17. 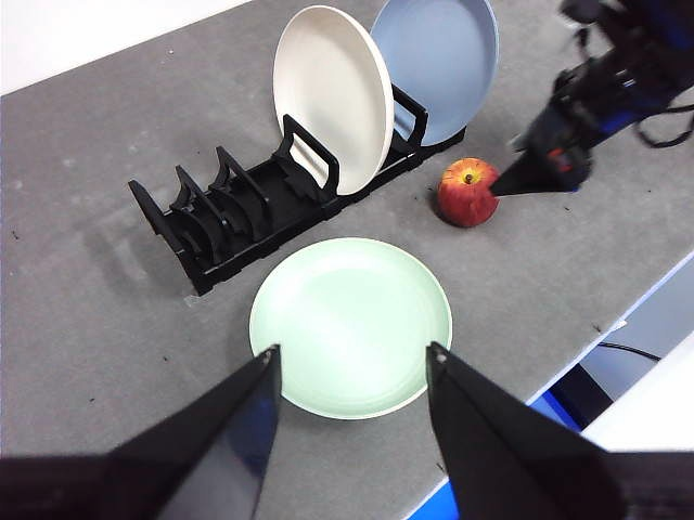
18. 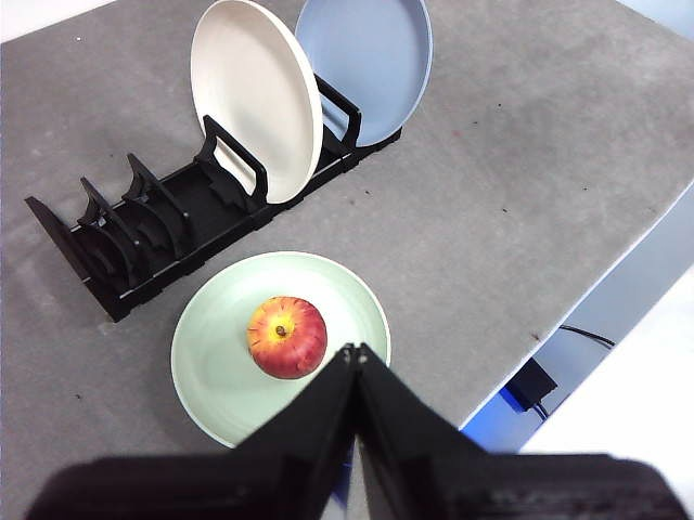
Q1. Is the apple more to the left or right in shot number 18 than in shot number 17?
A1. left

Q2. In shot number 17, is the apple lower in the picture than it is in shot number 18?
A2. no

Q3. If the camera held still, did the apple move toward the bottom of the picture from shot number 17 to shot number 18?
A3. yes

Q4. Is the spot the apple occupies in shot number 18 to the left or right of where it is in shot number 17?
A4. left

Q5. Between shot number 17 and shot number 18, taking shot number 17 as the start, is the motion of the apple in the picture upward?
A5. no

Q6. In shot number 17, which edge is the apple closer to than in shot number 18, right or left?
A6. right

